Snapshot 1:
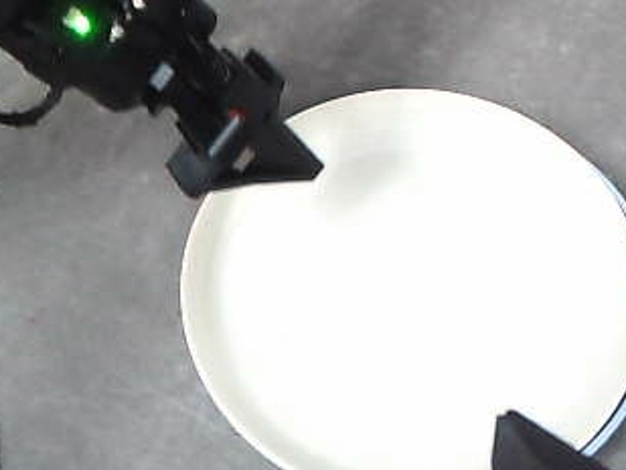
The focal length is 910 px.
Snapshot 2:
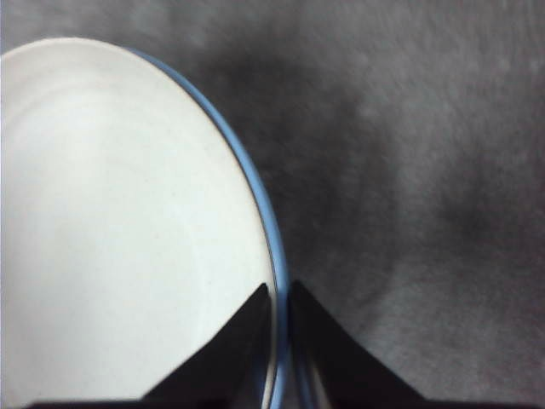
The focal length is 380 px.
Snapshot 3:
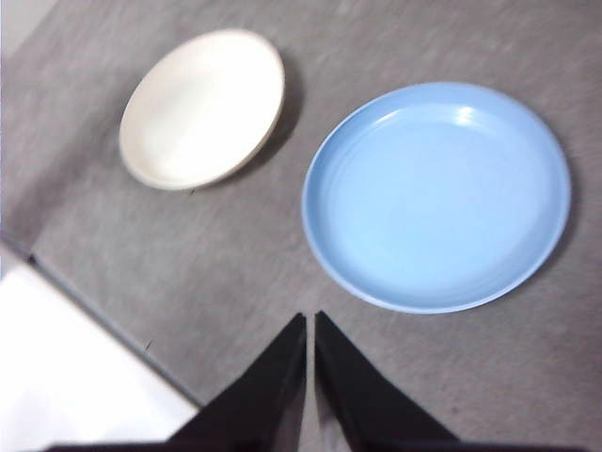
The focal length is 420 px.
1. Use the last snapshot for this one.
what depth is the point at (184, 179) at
44.2 cm
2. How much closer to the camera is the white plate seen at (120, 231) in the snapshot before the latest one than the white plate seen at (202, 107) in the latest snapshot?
32.2 cm
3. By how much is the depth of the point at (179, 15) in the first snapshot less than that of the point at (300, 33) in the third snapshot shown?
13.6 cm
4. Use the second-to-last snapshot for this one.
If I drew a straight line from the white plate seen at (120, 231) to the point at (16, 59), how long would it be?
8.2 cm
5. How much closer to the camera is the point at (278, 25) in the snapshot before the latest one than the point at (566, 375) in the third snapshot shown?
6.2 cm
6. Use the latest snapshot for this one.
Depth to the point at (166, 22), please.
57.8 cm
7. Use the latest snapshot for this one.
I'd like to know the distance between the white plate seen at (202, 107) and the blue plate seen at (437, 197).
28.5 cm
